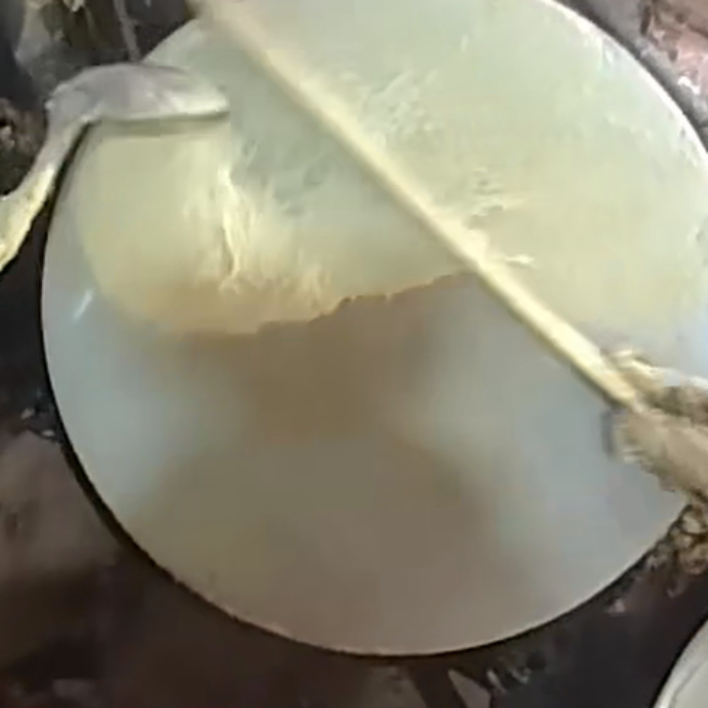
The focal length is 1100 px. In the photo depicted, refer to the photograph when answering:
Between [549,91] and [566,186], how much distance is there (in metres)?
0.06

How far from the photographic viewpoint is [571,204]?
63.7 centimetres

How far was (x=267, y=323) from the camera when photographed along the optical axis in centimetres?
60.7

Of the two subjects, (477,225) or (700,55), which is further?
(700,55)

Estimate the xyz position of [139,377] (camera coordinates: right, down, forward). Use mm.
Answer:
(-119, 13, 605)

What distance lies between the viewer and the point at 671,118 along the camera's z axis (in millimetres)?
646

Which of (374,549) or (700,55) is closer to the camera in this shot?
(374,549)

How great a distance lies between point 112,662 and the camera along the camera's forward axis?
125.7 cm

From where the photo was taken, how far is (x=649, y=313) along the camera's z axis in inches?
24.85

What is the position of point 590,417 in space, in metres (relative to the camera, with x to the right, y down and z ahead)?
(0.133, 0.036, 0.629)

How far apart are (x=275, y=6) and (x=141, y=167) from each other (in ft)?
0.43

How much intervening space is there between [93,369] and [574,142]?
0.30m

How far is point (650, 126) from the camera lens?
2.121ft

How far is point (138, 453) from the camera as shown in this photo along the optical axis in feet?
1.98

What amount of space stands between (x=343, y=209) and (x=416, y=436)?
0.14m

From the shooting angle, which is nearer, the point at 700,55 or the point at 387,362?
the point at 387,362

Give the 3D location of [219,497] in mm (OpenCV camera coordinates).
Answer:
(-74, 79, 603)

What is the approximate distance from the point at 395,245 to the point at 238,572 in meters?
0.20

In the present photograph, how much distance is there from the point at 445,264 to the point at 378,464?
0.12 m

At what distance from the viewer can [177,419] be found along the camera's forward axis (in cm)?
60.5

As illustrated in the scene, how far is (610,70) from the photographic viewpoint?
650 millimetres
